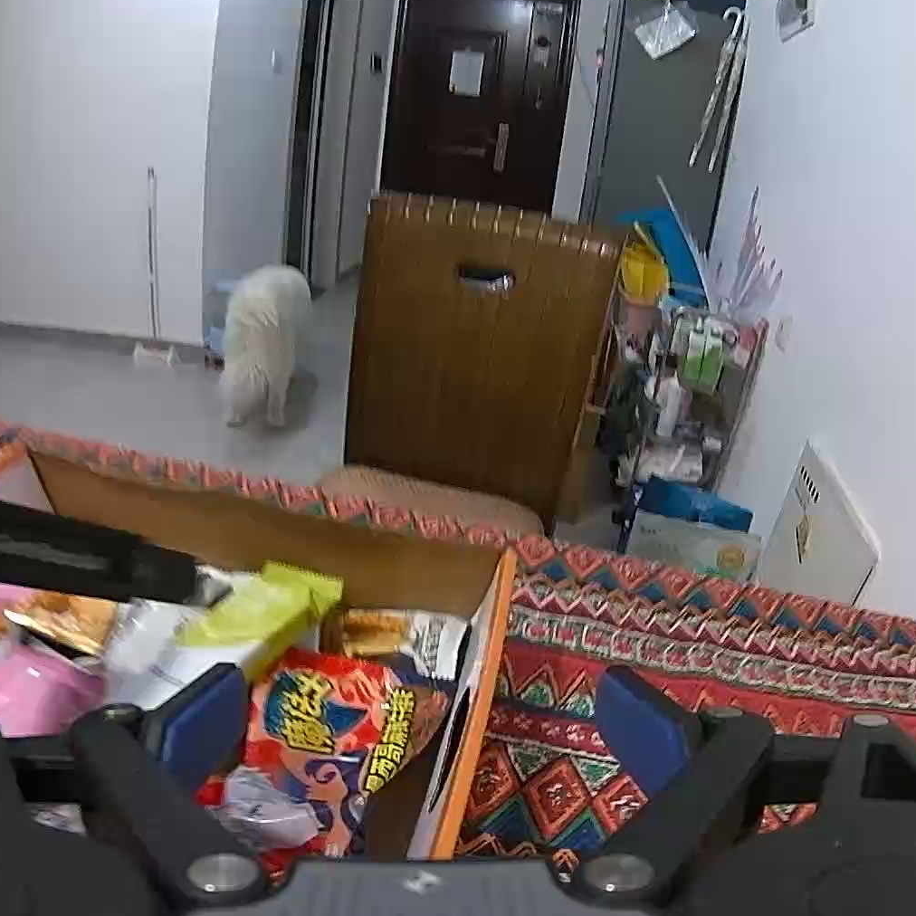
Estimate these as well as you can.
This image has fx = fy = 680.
Question: If someone blew on the white dog from the side facing the middle of the photo, which way would it drift in the image, right or left?
A: left
B: right
Answer: A

Question: After a vertical flip (top swapped with bottom), which half of the image would the white dog be in, left or right?
A: left
B: right
Answer: A

